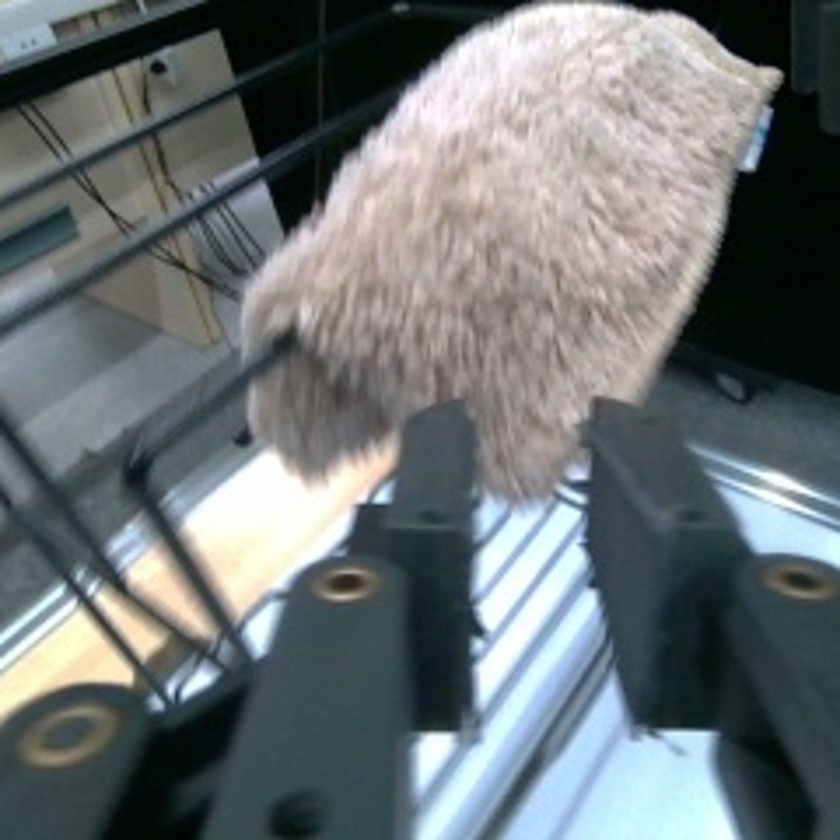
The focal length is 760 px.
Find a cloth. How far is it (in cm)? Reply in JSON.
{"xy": [516, 246], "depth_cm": 12.3}
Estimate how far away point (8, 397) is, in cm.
156.6
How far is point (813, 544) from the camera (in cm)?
39.3
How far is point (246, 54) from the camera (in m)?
1.131
